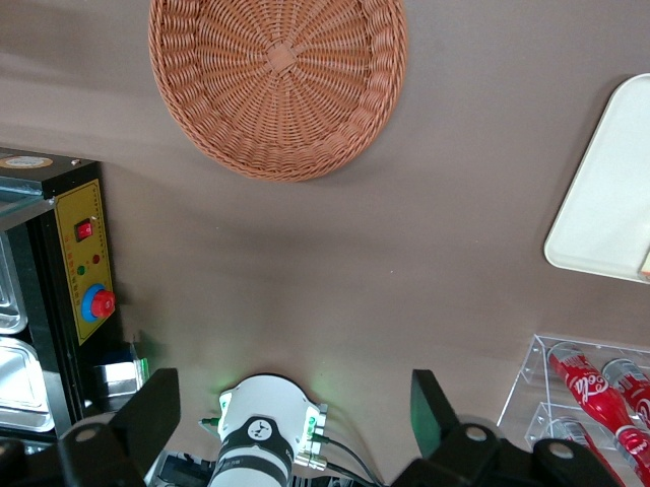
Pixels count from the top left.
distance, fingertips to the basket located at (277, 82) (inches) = 16.9
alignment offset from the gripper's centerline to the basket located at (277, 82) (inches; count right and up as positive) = (-1.9, 8.1)
